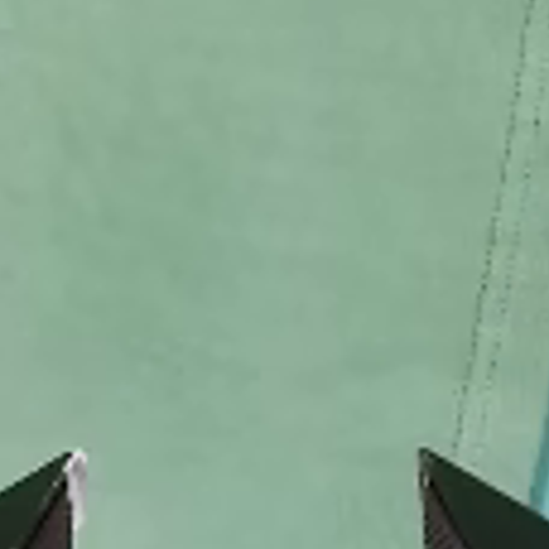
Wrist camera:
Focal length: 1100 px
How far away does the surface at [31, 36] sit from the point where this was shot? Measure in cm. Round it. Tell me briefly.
Measured from the camera, the surface at [31, 36] is 36 centimeters away.

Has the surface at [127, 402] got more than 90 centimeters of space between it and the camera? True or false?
False.

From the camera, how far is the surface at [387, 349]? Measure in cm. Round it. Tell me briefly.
Relative to the camera, the surface at [387, 349] sits at a depth of 34 centimeters.

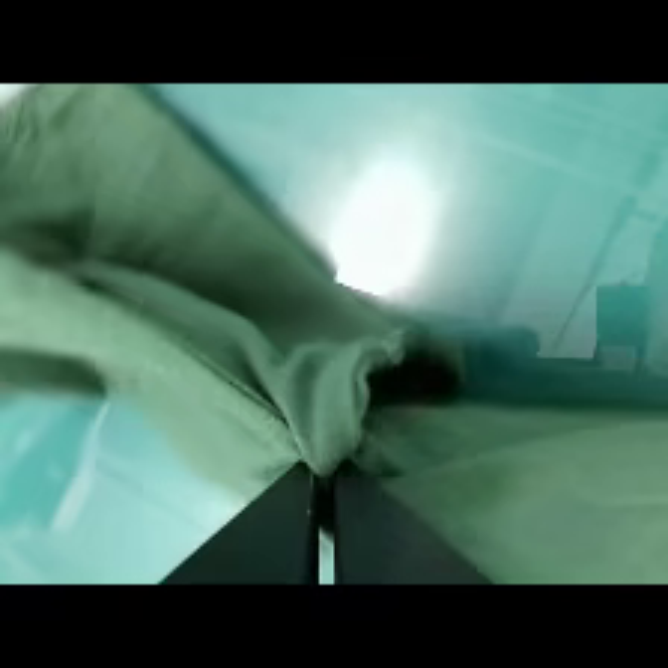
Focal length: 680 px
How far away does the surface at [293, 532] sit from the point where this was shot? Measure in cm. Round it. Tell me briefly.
Measured from the camera, the surface at [293, 532] is 12 centimeters away.

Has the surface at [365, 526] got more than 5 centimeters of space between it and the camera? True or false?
True.

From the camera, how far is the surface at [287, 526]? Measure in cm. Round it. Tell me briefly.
Relative to the camera, the surface at [287, 526] sits at a depth of 12 centimeters.

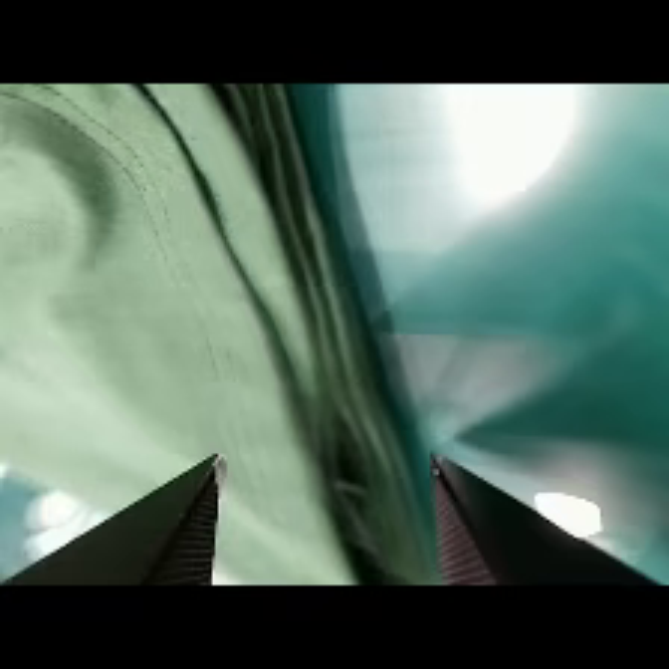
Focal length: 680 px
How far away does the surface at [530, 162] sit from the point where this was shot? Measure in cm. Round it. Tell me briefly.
Measured from the camera, the surface at [530, 162] is 14 centimeters away.

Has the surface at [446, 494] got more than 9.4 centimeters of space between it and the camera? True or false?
True.

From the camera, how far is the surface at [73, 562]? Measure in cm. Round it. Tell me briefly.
Relative to the camera, the surface at [73, 562] sits at a depth of 11 centimeters.

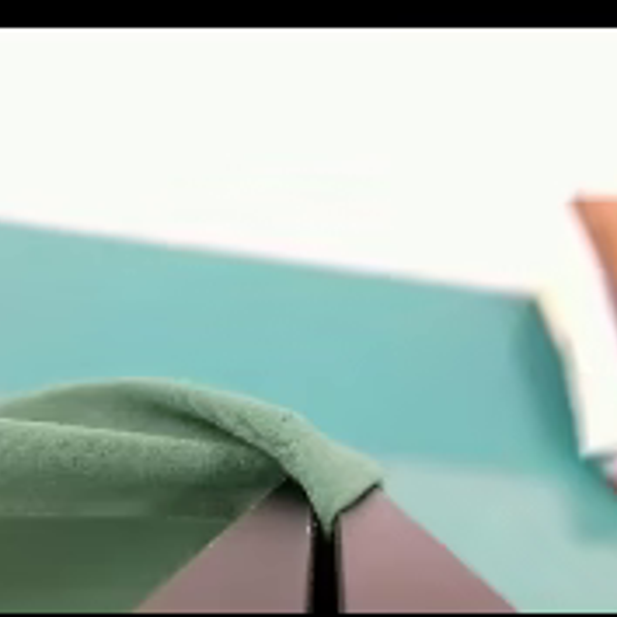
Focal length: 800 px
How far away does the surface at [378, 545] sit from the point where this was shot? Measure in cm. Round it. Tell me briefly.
Measured from the camera, the surface at [378, 545] is 12 centimeters away.

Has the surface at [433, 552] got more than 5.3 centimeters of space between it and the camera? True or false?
True.

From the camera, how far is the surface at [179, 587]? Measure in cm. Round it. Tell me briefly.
Relative to the camera, the surface at [179, 587] sits at a depth of 11 centimeters.

